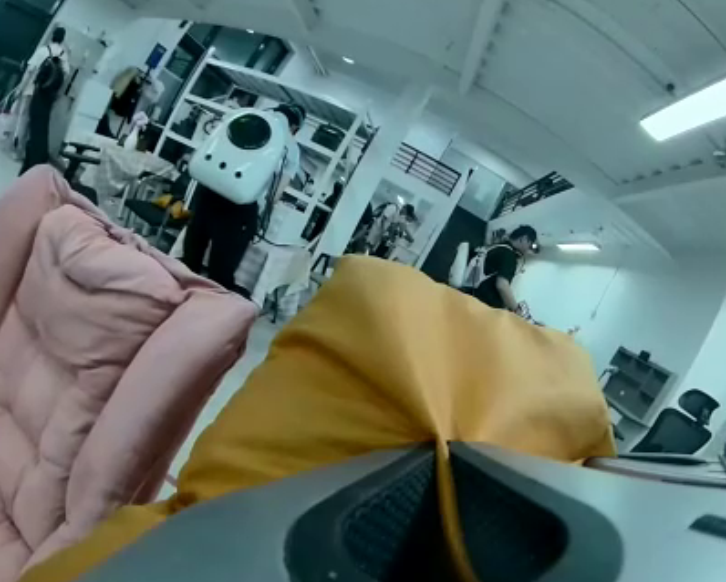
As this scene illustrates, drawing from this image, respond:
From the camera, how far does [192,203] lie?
1.512 metres

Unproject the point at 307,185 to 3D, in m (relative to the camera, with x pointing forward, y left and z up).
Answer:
(2.396, 0.506, 0.917)

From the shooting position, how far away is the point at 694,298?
1.668 meters

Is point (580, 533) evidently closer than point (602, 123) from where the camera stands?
Yes

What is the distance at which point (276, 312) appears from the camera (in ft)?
7.358

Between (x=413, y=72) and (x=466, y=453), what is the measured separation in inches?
133.66

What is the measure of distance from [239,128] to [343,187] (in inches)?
64.02

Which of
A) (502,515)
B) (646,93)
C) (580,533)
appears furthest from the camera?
(646,93)

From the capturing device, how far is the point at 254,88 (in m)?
2.652

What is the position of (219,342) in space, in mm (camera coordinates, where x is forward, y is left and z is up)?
(311, 166, -56)

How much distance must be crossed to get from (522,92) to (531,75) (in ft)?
0.942

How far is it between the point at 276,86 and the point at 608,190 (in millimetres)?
3638

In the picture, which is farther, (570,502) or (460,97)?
(460,97)

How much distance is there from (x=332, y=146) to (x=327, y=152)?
153 millimetres

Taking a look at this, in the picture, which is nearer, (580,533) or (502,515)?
(580,533)

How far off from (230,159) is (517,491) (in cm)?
137.3

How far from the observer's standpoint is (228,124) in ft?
3.624

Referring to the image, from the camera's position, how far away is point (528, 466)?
70 millimetres

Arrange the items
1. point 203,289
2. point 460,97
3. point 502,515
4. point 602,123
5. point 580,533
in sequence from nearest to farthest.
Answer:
point 580,533 < point 502,515 < point 203,289 < point 602,123 < point 460,97

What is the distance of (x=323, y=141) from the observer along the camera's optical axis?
7.753ft

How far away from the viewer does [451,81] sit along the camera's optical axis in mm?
2392

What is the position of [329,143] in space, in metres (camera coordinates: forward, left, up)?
(2.351, 0.340, 1.301)

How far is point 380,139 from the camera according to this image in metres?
2.610
